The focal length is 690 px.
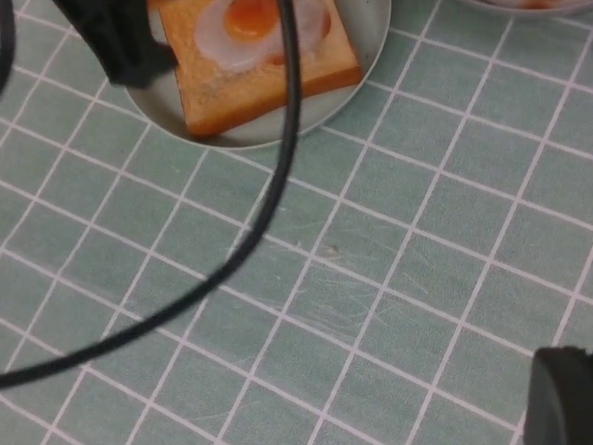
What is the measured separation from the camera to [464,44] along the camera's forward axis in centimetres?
44.2

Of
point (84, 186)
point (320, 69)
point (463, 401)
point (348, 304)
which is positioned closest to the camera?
point (463, 401)

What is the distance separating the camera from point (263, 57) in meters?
0.441

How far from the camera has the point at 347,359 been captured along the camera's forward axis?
39.3 cm

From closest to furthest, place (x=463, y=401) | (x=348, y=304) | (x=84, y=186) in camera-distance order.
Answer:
(x=463, y=401)
(x=348, y=304)
(x=84, y=186)

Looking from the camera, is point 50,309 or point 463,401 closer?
point 463,401

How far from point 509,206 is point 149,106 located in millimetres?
237

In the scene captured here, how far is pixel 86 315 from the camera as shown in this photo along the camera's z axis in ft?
1.432

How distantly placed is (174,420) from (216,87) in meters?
0.206

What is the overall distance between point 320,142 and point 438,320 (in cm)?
13.5

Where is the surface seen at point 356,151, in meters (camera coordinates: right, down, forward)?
(0.037, -0.045, 0.434)

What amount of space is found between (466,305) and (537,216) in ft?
0.218

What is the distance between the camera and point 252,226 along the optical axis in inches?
17.00

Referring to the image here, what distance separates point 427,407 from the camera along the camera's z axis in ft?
1.231

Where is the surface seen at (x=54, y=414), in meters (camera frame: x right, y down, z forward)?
(-0.145, 0.116, 0.420)

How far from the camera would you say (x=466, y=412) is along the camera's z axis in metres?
0.370

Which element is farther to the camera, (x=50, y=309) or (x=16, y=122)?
(x=16, y=122)

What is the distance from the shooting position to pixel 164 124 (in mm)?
451

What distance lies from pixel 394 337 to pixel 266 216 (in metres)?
0.107

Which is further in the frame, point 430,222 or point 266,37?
point 266,37

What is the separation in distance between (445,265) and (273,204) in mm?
111

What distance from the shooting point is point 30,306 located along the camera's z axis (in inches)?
17.58

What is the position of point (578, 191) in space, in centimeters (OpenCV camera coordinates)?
(16.2, -1.8, 39.6)
